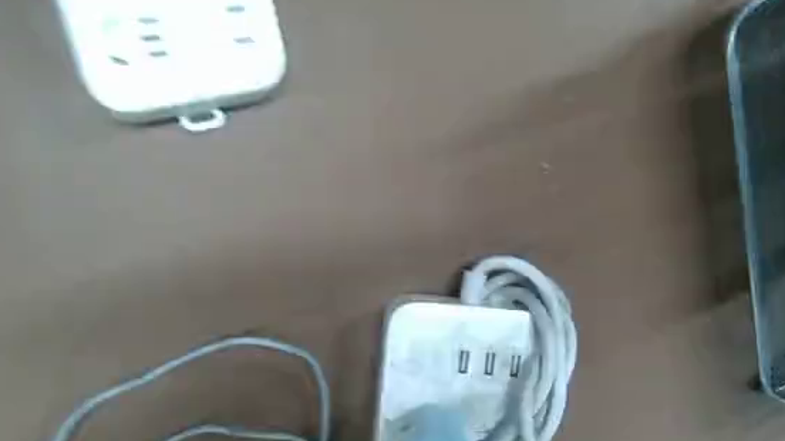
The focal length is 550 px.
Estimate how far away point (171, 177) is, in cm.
25.4
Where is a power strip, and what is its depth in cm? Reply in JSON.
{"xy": [175, 36], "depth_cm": 22.3}
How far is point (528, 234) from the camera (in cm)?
32.3
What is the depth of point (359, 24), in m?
0.269
